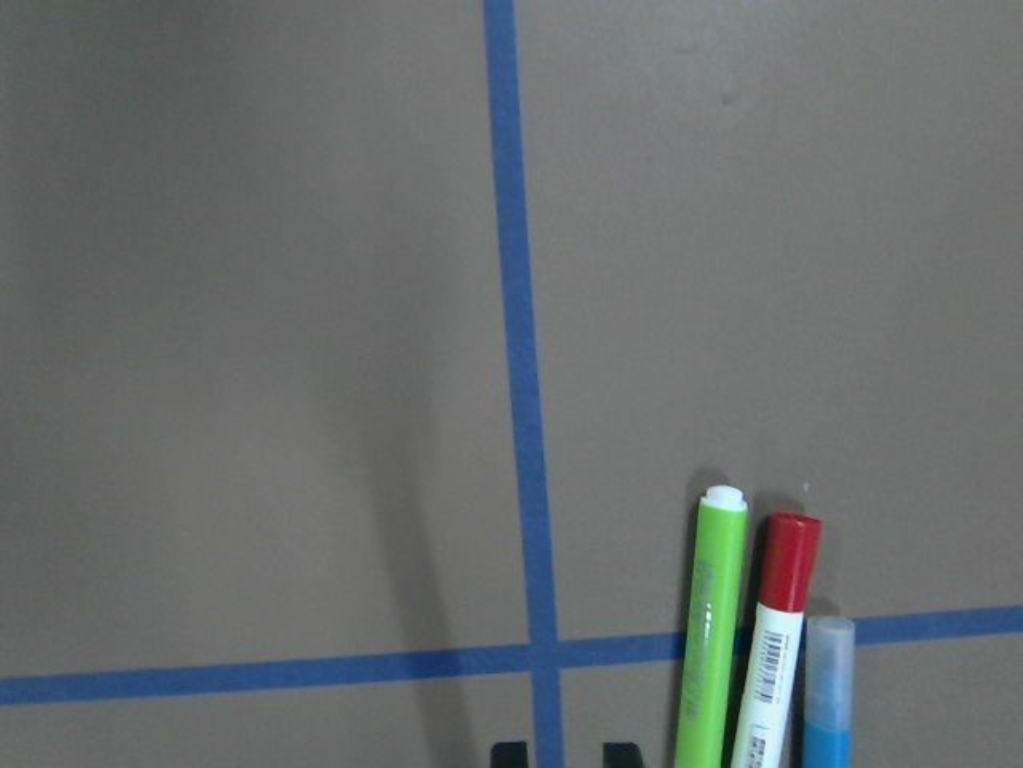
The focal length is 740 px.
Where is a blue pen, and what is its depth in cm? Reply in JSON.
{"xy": [827, 690], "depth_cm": 25.1}
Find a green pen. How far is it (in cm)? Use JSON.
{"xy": [704, 642], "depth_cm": 24.9}
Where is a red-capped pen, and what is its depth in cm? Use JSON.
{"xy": [779, 632], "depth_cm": 24.7}
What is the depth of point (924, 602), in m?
0.261
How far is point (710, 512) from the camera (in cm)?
24.6
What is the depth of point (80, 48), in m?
0.240
